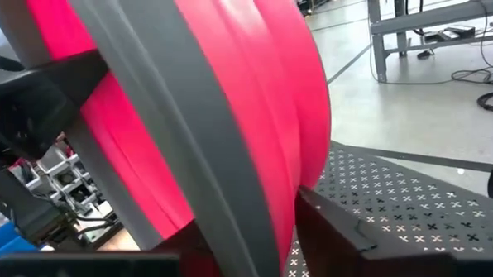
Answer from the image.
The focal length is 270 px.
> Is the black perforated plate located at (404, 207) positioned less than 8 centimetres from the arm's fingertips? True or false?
false
